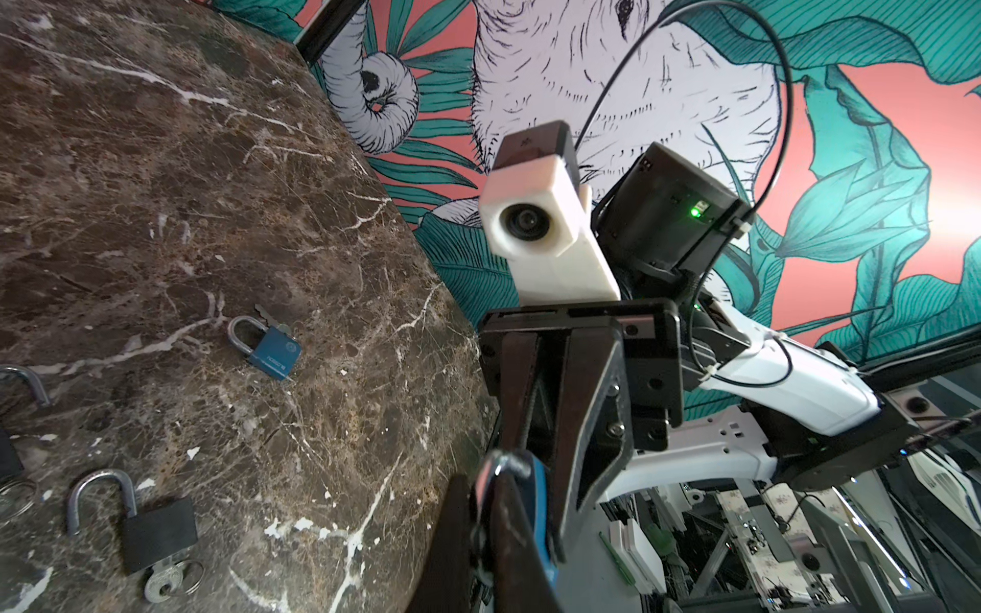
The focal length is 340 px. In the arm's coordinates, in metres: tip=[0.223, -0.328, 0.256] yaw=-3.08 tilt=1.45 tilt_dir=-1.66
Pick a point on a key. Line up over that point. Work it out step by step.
Key: pixel (159, 589)
Where the gripper would land: below the image
Offset right in the image ≈ 0.004 m
Offset up in the image ≈ 0.020 m
Image right, in the arm's axes = (cos(yaw), sin(yaw)) = (cos(-3.08), sin(-3.08)) = (-0.998, -0.062)
Image up, in the arm's axes = (-sin(yaw), cos(yaw)) = (0.062, -0.998)
Move = offset right × image right + offset up × image up = 0.004 × (-0.998, -0.062) + 0.020 × (0.062, -0.998) = (-0.003, -0.020) m
Target = tip + move = (0.223, -0.328) + (-0.003, -0.020) = (0.220, -0.348) m
Distance to move = √((-0.003)² + (-0.020)²) = 0.02022 m
Lined up to begin with (within 0.02 m)? 0.02022 ≥ 0.02, so no
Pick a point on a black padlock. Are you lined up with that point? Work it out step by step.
Black padlock: pixel (159, 535)
Where the gripper would land: below the image
Offset right in the image ≈ -0.013 m
Offset up in the image ≈ 0.039 m
Image right, in the arm's axes = (cos(yaw), sin(yaw)) = (cos(-3.08), sin(-3.08)) = (-0.998, -0.062)
Image up, in the arm's axes = (-sin(yaw), cos(yaw)) = (0.062, -0.998)
Move = offset right × image right + offset up × image up = -0.013 × (-0.998, -0.062) + 0.039 × (0.062, -0.998) = (0.015, -0.038) m
Target = tip + move = (0.223, -0.328) + (0.015, -0.038) = (0.238, -0.366) m
Distance to move = √(0.015² + (-0.038)²) = 0.041 m
Lined up (within 0.02 m)? 0.041 ≥ 0.02, so no
